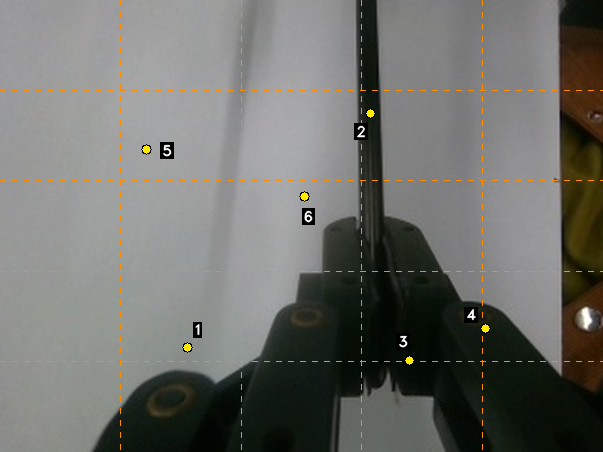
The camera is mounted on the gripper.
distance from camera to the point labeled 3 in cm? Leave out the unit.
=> 7.7
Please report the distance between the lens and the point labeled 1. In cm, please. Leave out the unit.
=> 14.9
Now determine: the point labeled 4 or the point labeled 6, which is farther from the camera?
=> point labeled 6
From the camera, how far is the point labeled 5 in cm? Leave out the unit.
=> 16.4
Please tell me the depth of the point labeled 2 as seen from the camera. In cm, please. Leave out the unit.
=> 9.6
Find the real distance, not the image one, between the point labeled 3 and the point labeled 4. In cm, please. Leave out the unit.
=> 1.7
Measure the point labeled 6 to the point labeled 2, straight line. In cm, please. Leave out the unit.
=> 7.2
